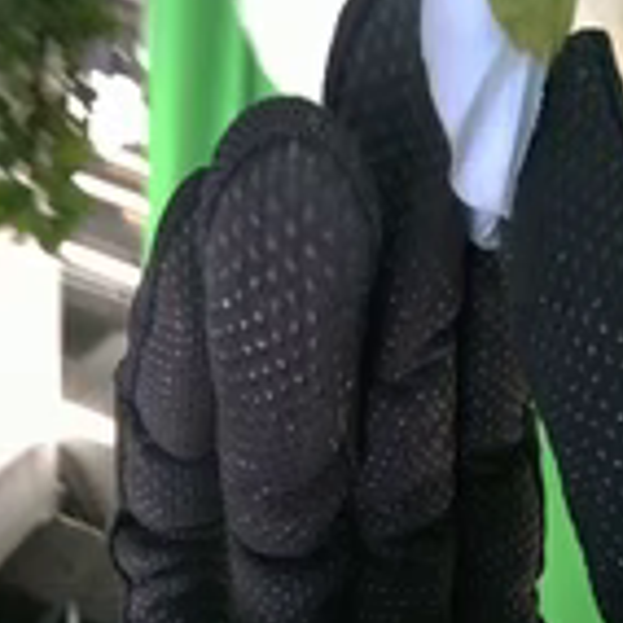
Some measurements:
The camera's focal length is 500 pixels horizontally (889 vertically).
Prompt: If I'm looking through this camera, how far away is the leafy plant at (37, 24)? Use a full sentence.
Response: The depth of the leafy plant at (37, 24) is 2532mm.

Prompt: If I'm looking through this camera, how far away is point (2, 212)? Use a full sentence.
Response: The depth of point (2, 212) is 2611mm.

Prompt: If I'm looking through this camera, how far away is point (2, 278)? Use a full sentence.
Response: The depth of point (2, 278) is 2847mm.

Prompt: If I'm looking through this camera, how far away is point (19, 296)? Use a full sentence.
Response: The depth of point (19, 296) is 3006mm.

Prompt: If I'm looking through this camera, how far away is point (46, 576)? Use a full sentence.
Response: The depth of point (46, 576) is 2834mm.

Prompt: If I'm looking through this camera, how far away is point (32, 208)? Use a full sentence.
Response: The depth of point (32, 208) is 2731mm.

